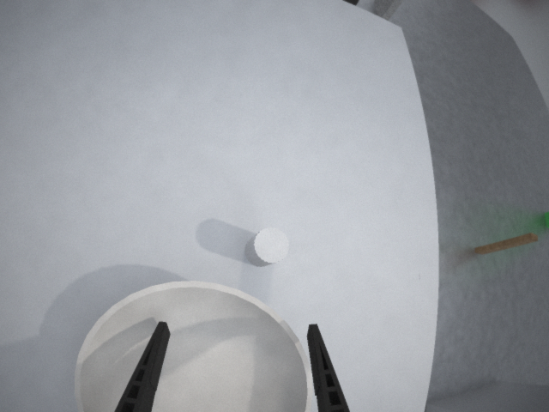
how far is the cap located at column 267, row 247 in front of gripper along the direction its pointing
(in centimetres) 3.1 centimetres more.
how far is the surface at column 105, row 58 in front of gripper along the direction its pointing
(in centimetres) 12.4 centimetres more.
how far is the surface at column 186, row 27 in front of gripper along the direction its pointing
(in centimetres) 16.4 centimetres more.
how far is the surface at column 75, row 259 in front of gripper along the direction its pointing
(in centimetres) 2.2 centimetres more.
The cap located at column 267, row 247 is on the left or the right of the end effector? I'm going with right.
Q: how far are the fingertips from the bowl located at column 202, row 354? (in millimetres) Approximately 28 millimetres.
